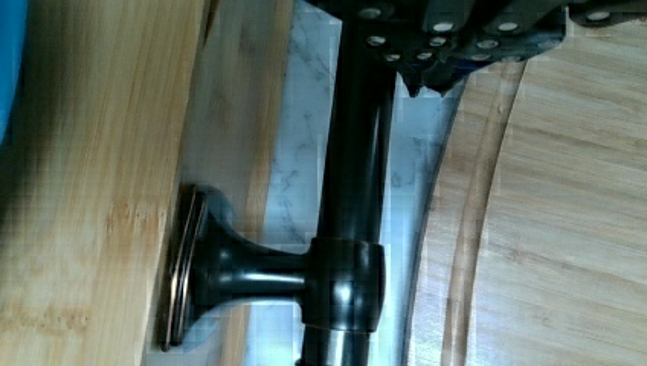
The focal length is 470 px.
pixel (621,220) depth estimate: 8.3 in.
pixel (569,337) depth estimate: 7.9 in.
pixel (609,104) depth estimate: 8.7 in.
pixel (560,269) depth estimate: 8.2 in.
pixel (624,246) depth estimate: 8.2 in.
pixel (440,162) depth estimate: 8.8 in.
